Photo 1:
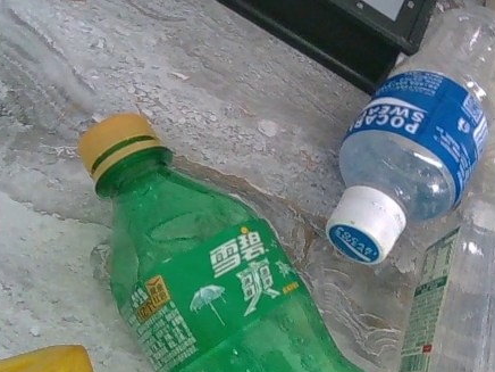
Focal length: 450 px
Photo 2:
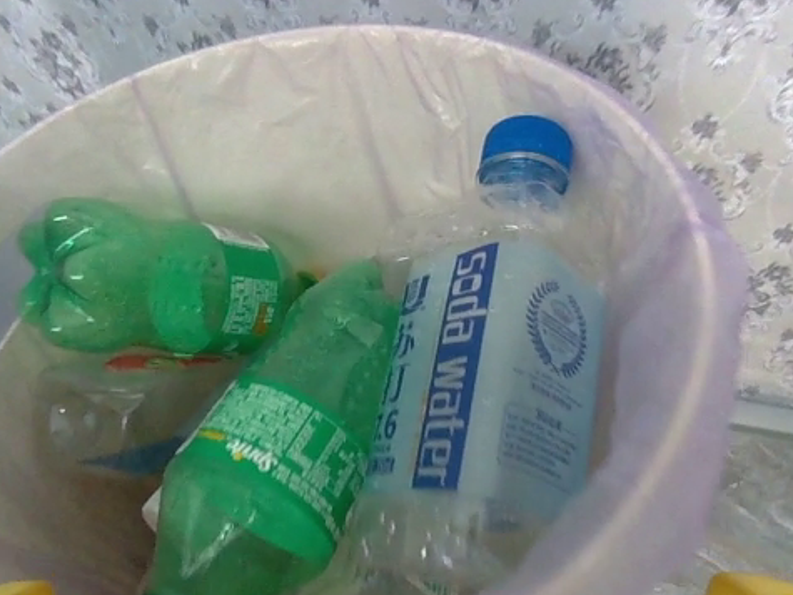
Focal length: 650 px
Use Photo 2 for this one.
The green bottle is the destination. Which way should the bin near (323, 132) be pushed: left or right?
left
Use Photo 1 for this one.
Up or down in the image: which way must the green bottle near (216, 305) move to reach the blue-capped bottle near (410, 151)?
up
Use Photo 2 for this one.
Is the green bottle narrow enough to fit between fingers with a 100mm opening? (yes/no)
Yes.
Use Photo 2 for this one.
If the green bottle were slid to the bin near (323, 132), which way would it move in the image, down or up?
up
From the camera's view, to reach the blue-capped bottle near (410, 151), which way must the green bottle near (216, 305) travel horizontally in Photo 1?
right
